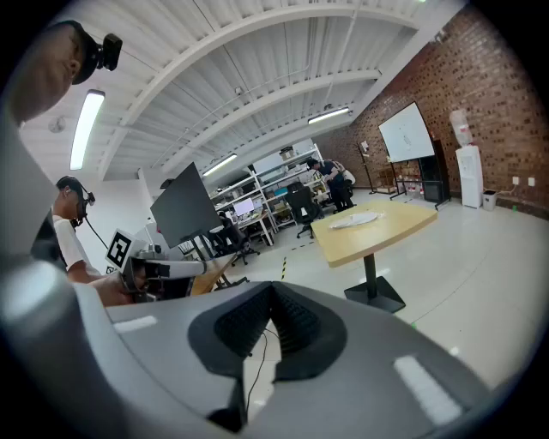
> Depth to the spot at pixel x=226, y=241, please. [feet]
8.6 feet from the camera.
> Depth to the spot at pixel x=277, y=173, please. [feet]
13.4 feet from the camera.
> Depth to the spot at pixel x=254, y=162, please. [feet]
14.7 feet from the camera.
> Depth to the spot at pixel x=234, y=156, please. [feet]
10.7 feet from the camera.
